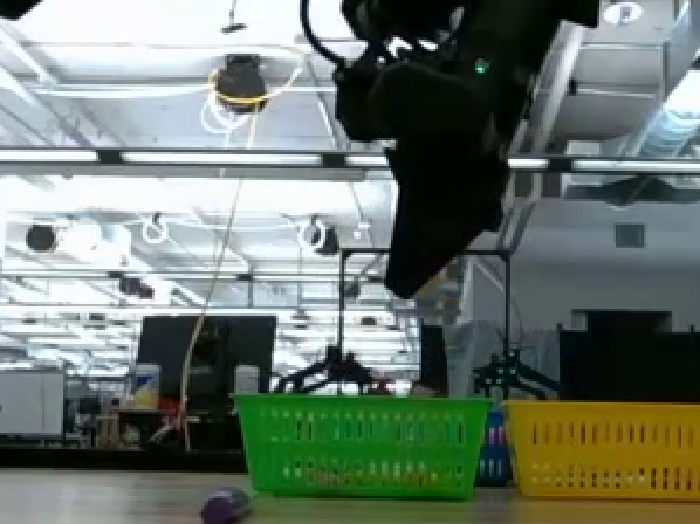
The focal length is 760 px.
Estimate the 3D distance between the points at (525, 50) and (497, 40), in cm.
1.8
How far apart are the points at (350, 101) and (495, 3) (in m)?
0.101
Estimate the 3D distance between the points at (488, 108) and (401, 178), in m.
0.079
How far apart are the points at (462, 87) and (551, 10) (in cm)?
12.2
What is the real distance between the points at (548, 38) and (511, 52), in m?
0.032
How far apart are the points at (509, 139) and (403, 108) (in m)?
0.103
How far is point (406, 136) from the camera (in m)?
0.491
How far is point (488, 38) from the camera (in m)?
0.440
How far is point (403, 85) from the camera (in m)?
0.375
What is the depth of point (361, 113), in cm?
46.0
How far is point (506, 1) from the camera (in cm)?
44.1
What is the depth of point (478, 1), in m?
0.450
